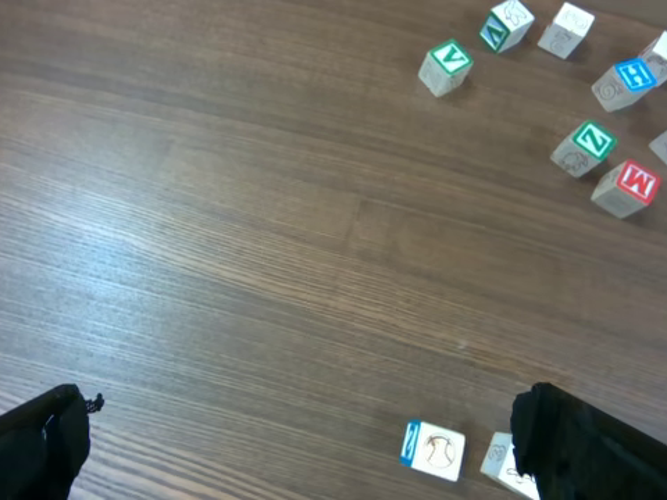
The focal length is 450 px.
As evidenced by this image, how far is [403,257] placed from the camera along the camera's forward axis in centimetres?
36.0

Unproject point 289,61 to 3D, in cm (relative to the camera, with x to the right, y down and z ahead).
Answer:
(-4.0, -17.1, 40.8)

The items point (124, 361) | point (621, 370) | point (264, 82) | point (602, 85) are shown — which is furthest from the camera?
point (602, 85)

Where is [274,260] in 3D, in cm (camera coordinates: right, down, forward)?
(-4.6, 0.8, 34.7)

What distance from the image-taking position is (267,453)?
30.3 cm

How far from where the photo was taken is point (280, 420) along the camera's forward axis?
0.31m

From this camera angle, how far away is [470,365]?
0.34m

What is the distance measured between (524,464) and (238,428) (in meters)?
0.24

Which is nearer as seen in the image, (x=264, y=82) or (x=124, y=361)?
(x=124, y=361)

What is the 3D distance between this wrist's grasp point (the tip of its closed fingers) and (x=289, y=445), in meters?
0.23

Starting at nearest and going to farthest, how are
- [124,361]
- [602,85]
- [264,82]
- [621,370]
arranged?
[124,361] < [621,370] < [264,82] < [602,85]

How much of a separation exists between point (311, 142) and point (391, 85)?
0.314ft

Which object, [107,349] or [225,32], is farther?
[225,32]

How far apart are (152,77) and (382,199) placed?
8.98 inches

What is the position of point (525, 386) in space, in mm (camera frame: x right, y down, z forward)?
(142, 101, 340)

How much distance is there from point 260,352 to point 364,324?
0.08 meters

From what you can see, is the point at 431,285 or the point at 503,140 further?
the point at 503,140

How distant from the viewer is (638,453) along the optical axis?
6.8 centimetres

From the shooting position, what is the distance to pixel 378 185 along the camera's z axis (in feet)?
1.24

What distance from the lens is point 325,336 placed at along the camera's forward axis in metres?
0.33

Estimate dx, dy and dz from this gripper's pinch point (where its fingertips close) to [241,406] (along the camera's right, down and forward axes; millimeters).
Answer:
(-58, 75, 215)

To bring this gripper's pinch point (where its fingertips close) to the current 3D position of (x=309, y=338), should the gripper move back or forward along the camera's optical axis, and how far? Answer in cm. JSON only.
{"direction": "forward", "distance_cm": 23.6}

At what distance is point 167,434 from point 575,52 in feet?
1.63

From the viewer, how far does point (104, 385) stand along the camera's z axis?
0.30 metres

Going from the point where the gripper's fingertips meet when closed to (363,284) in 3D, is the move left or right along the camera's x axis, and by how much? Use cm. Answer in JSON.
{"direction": "right", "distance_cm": 2.9}

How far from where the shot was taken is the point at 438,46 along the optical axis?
15.53 inches

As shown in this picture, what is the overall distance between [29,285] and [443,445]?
1.020 feet
